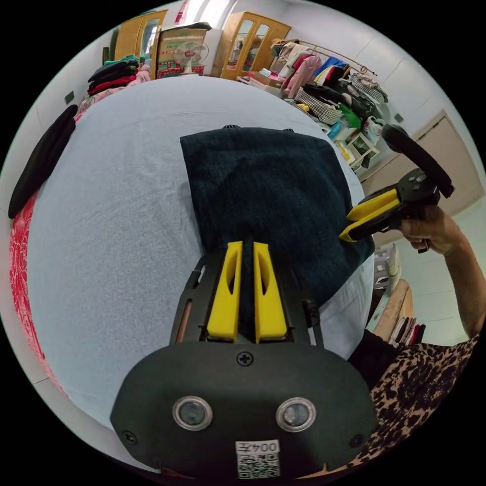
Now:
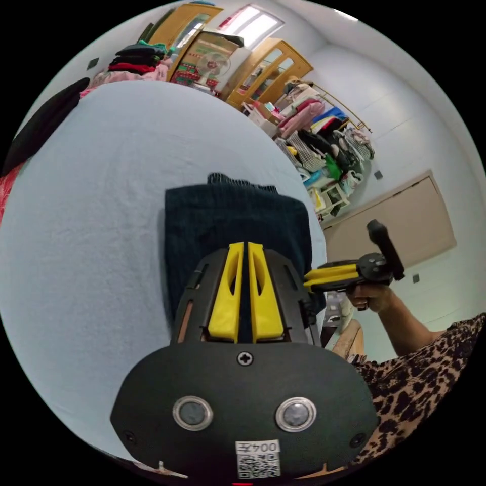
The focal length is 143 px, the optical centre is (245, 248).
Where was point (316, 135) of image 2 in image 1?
[323, 87]
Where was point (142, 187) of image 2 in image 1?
[160, 158]
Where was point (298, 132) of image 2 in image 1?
[303, 88]
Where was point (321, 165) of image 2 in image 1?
[338, 116]
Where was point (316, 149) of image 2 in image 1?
[327, 100]
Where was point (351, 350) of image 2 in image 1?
[400, 313]
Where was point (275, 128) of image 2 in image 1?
[279, 91]
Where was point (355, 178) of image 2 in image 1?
[377, 124]
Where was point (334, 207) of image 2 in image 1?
[364, 158]
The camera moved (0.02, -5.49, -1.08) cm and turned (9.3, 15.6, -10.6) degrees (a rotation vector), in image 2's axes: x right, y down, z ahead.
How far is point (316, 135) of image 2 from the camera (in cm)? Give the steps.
In image 1: (323, 87)
Lens distortion: too large to triangulate
Depth by eye ≈ 108.2 cm
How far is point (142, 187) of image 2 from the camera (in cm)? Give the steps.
In image 1: (160, 158)
Lens distortion: too large to triangulate
Depth by eye ≈ 18.9 cm
